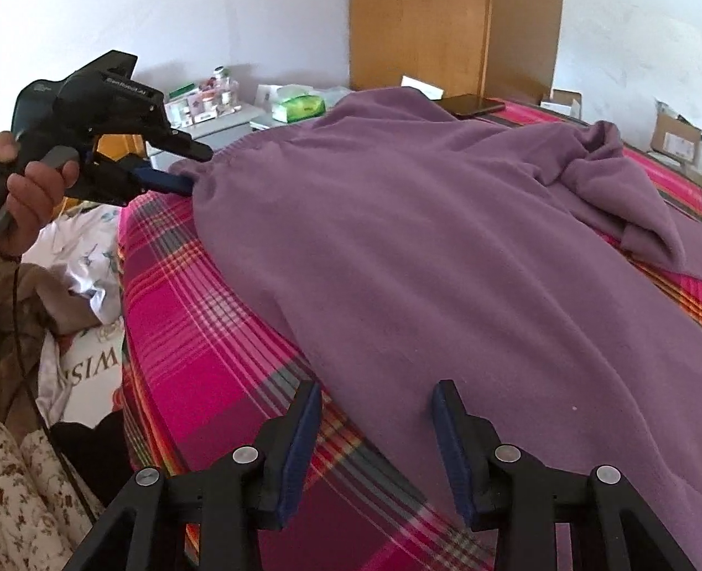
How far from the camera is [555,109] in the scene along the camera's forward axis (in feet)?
3.802

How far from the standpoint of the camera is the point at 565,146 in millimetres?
256

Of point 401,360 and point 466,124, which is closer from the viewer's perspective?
point 401,360

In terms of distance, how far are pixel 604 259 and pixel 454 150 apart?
0.157 meters

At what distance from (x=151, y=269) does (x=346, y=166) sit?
163 millimetres

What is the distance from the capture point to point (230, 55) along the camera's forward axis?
122.0 centimetres

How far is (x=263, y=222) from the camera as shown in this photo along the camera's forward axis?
21.0cm

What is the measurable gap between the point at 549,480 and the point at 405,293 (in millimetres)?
107

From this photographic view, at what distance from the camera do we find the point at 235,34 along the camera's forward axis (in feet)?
3.822

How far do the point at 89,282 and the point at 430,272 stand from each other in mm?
705

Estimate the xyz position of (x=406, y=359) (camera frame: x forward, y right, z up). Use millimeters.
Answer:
(135, 23, -30)

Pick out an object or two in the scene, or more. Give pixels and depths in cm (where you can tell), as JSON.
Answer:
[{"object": "bed cover", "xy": [189, 308], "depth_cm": 17.9}, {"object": "garment", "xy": [438, 252], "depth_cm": 17.1}, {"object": "wooden wardrobe", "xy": [416, 3]}, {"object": "dark phone", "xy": [474, 106], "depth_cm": 47.5}]

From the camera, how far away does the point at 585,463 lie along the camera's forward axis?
9.3 cm

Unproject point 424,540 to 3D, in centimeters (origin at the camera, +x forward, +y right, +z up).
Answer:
(8.9, 2.3, -8.5)

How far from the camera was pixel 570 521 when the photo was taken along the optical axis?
0.182 feet

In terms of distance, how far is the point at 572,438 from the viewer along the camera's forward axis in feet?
0.333

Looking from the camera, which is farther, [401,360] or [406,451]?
[401,360]

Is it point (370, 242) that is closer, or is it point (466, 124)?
point (370, 242)
